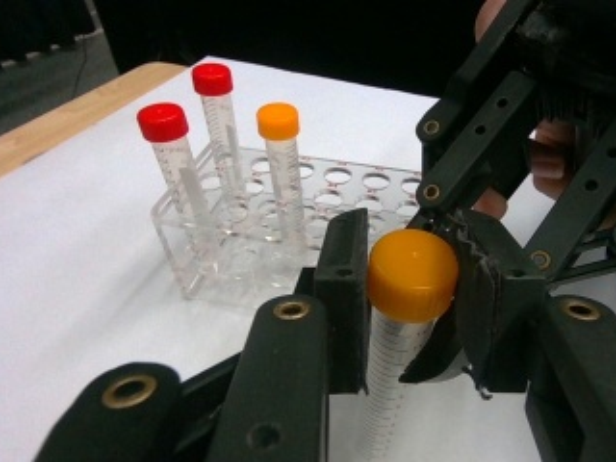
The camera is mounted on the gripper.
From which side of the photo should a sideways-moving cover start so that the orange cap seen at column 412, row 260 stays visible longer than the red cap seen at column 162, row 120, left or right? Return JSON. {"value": "left"}
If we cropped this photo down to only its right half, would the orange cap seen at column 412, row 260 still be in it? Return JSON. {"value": "yes"}
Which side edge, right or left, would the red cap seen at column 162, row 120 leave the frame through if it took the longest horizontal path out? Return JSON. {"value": "right"}
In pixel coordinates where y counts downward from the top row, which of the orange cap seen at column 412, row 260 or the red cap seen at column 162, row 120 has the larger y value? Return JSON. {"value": "the orange cap"}
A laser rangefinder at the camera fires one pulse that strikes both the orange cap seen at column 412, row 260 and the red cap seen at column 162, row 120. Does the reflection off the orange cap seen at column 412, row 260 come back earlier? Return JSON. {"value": "yes"}
